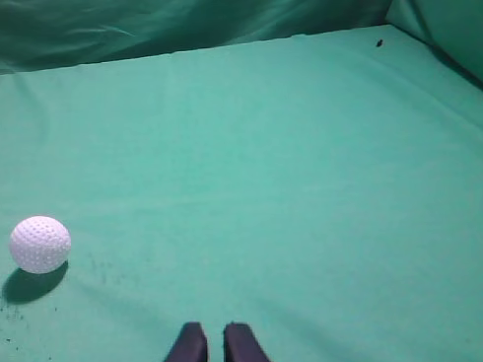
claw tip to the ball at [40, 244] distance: 23.2 cm.
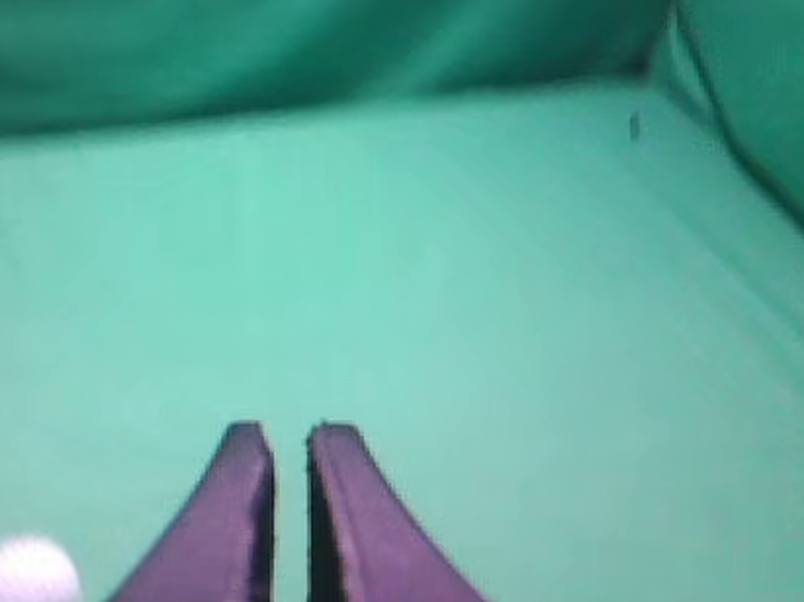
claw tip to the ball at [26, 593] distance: 27.8 cm.
